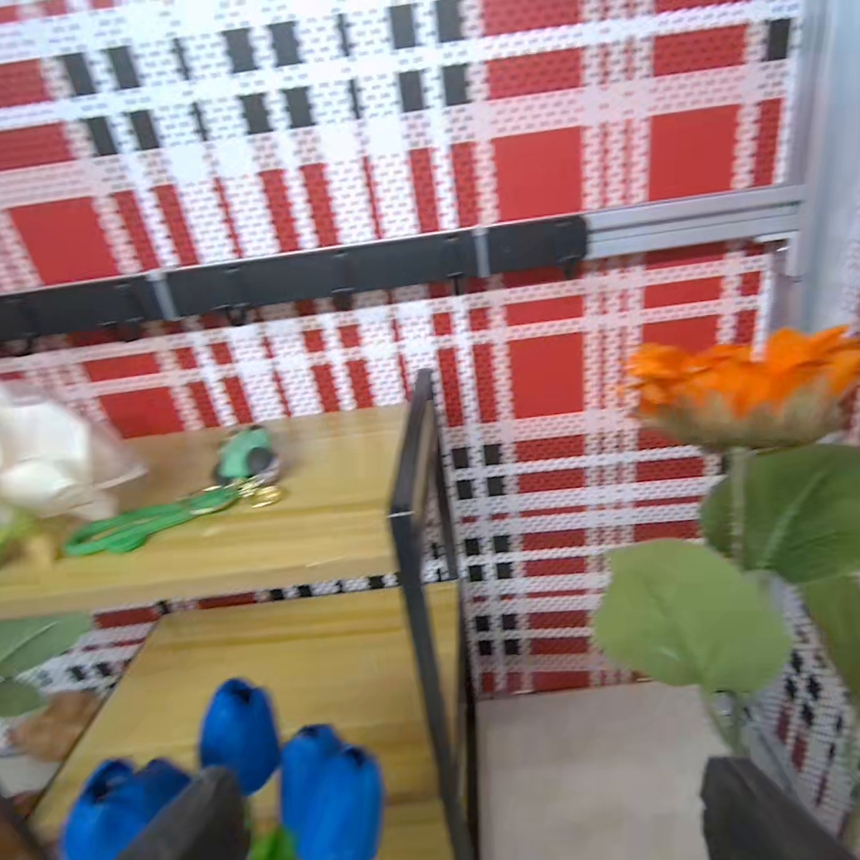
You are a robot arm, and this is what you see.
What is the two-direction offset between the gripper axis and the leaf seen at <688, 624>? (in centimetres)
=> right 8.6 and down 5.7
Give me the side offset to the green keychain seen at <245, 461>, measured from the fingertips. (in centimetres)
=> left 14.3
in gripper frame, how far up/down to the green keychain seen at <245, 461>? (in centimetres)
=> down 5.3
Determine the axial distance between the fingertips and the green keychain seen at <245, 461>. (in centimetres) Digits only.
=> 25.6
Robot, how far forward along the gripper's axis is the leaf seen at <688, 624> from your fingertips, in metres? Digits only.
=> 0.115
